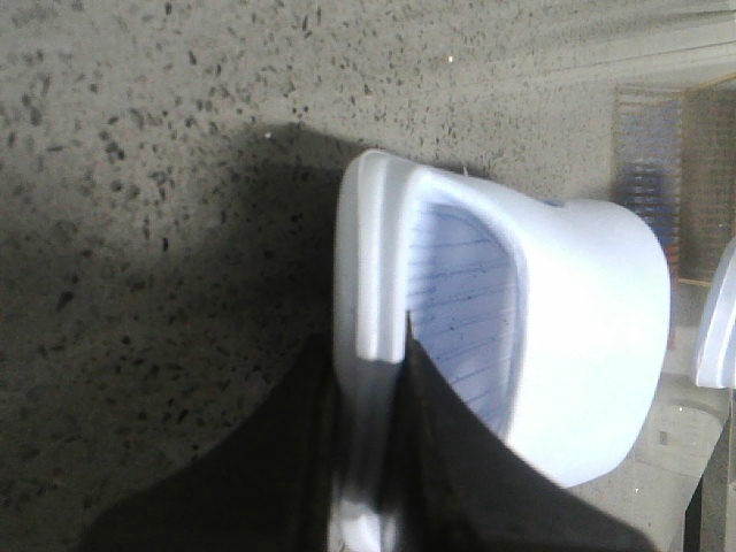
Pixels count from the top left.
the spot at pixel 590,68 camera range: 34.1 centimeters
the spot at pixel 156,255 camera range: 11.5 centimeters
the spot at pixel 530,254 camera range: 16.8 centimeters
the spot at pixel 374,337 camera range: 11.1 centimeters
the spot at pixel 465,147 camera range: 21.8 centimeters
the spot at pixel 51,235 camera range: 9.9 centimeters
